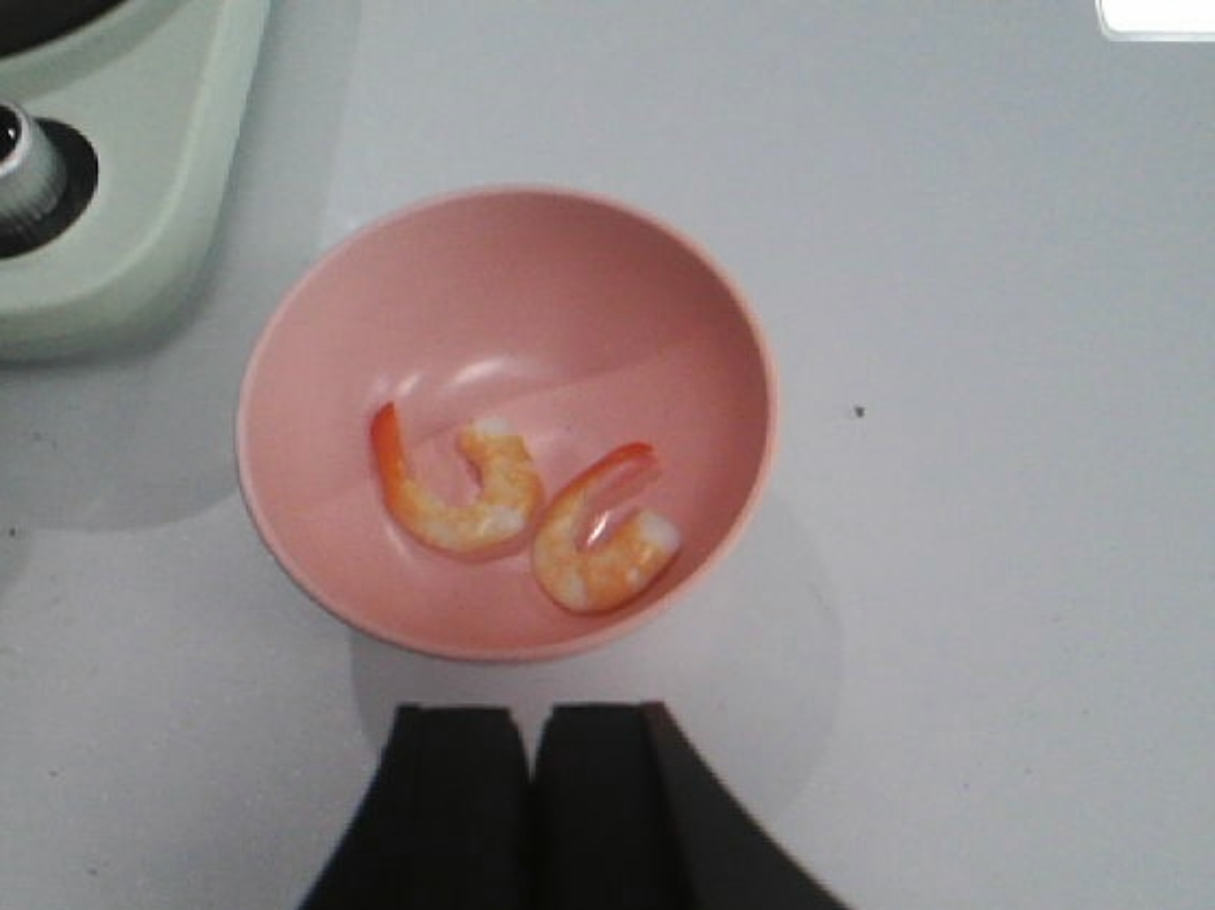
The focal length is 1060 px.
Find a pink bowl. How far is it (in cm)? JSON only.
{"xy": [549, 310], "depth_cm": 32.0}
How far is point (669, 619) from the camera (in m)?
0.302
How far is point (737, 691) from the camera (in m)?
0.291
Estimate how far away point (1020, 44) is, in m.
0.381
